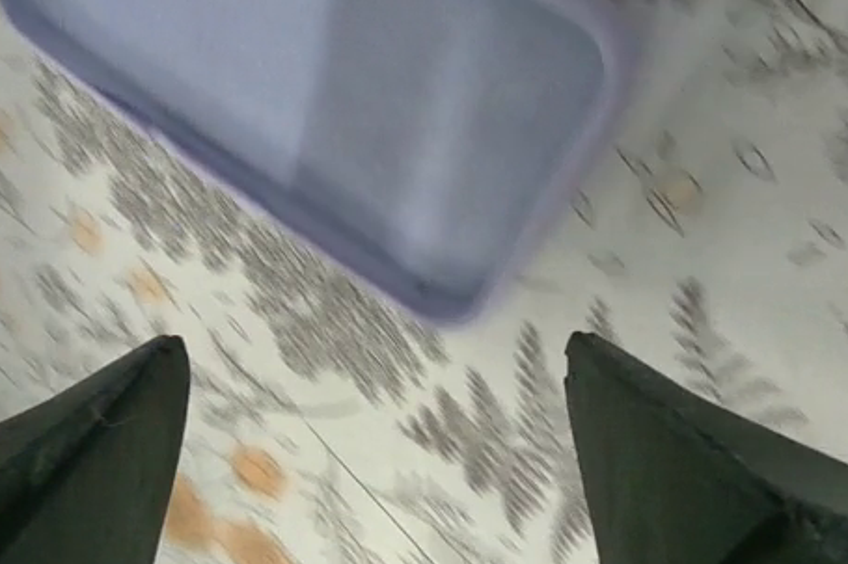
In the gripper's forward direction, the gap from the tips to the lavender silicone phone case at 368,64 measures 6.3 cm.
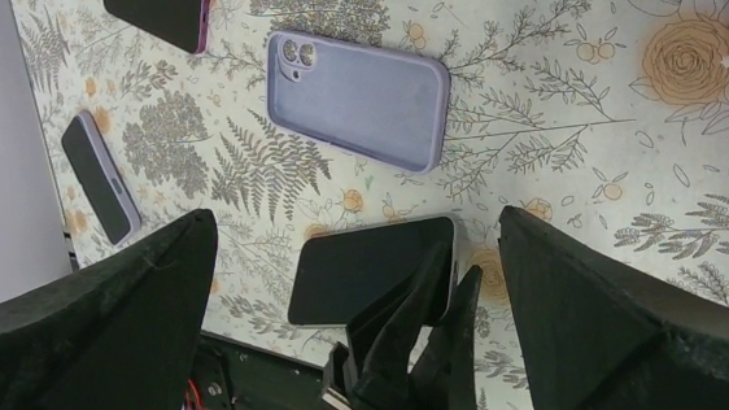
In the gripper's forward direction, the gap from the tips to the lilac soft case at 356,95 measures 19.9 cm.
